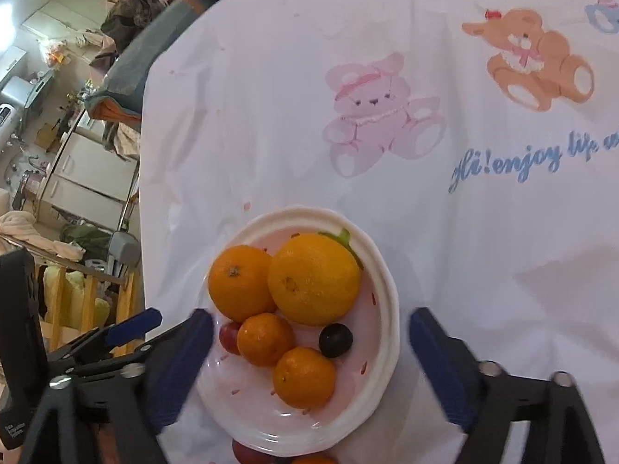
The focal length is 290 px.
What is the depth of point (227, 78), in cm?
40.0
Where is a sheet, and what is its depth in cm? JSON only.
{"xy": [485, 95], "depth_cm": 16.7}
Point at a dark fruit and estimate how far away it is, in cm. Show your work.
Location: (336, 340)
Opposite edges: (319, 348), (351, 332)
Span in pixels = sqrt((351 - 319)**2 + (348 - 332)**2) = 36 px
Actual span ~ 2.4 cm
Distance from the camera = focal length * actual span / span in pixels = 290 * 2.4 / 36 = 19.3 cm
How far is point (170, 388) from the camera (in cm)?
7.5
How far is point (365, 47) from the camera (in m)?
0.267
